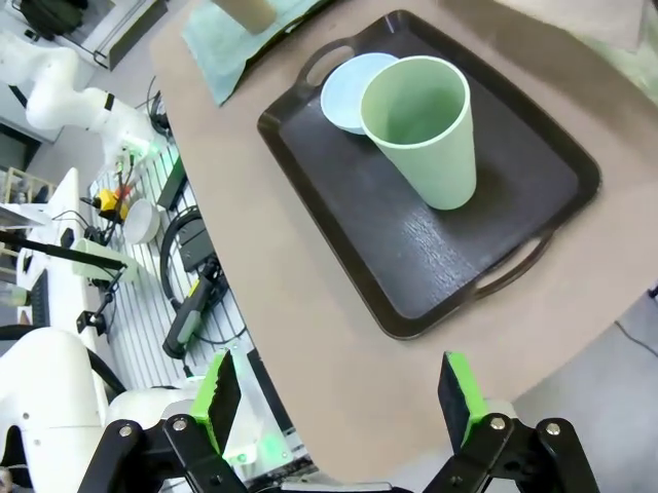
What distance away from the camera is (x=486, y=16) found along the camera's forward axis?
421 mm

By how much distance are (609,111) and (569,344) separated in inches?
10.67

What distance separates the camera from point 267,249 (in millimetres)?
492

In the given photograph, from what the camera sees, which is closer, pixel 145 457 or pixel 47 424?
pixel 145 457

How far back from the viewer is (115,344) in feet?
2.728

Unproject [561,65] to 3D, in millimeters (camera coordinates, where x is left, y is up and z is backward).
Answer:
(-285, 237, -361)

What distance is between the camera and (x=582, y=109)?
34.3cm

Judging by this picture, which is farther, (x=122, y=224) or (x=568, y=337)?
(x=122, y=224)

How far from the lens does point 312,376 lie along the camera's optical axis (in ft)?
1.391

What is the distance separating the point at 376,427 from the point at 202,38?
81.6 centimetres

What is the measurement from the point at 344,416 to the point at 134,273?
2.230 feet

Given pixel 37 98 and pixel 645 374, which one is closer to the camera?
pixel 37 98

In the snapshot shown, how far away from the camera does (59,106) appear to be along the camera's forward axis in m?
0.664

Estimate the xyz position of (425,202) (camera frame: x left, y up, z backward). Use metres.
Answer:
(-0.102, 0.058, -0.405)

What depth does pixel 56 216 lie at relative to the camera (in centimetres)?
103.3

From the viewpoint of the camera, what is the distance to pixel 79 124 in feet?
2.488

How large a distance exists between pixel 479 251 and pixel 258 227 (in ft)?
0.961

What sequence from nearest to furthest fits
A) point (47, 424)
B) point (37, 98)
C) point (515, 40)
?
point (47, 424) < point (515, 40) < point (37, 98)

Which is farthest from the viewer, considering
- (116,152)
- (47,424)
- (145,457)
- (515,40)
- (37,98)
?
(116,152)

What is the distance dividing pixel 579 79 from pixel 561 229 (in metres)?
0.199

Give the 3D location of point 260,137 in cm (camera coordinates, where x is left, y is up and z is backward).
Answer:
(11.2, 18.1, -54.8)

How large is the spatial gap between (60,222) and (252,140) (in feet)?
2.910

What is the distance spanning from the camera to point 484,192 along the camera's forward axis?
37.8 cm
